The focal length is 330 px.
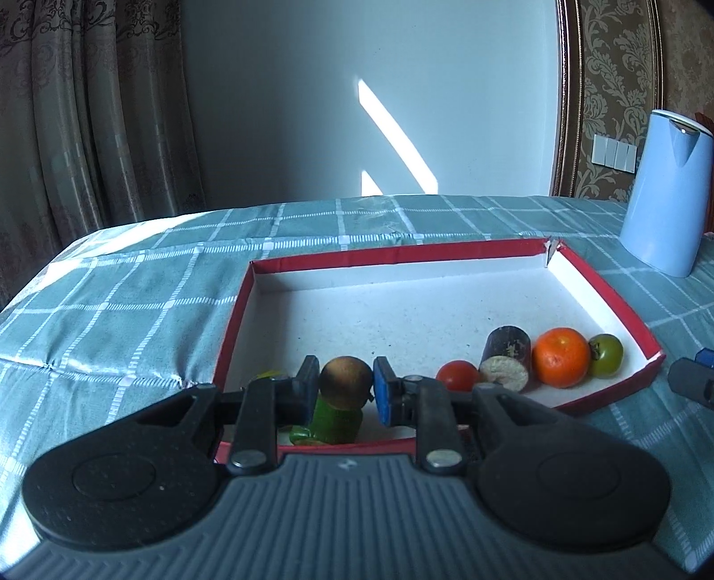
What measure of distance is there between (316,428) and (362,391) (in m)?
0.040

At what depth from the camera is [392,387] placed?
4.16 inches

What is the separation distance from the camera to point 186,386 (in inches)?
8.36

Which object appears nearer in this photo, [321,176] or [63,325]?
[63,325]

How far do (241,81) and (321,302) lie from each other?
3.245 ft

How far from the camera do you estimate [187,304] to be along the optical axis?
0.293 m

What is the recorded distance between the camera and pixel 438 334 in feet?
0.817

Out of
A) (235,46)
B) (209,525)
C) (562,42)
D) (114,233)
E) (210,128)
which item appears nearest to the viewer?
(209,525)

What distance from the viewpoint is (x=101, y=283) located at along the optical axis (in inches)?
13.21

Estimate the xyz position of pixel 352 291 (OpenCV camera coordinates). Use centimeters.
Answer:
(0.5, 0.8, 30.0)

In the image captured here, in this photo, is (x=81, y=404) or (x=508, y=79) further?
(x=508, y=79)

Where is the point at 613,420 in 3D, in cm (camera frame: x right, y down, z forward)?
(18.5, 9.5, 16.0)

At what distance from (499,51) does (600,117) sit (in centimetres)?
35.4

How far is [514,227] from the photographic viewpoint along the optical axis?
16.69 inches

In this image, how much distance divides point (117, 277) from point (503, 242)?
0.448 metres

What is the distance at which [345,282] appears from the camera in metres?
0.307

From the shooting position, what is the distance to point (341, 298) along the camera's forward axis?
0.958 ft

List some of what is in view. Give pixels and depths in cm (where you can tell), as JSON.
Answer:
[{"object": "red box", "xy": [625, 308], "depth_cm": 21.0}, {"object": "green fruit", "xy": [337, 417]}, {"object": "tomato", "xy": [458, 376], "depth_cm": 18.5}, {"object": "kiwi", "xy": [346, 382], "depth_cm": 13.4}]
